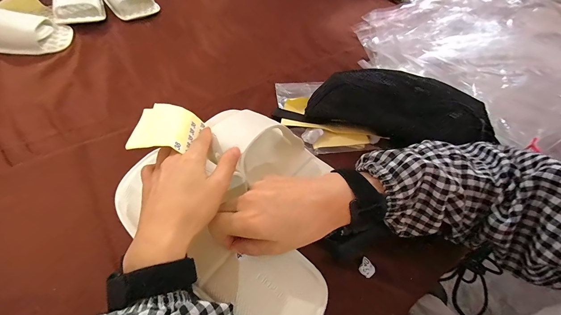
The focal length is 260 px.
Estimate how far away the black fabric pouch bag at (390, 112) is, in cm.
42.3
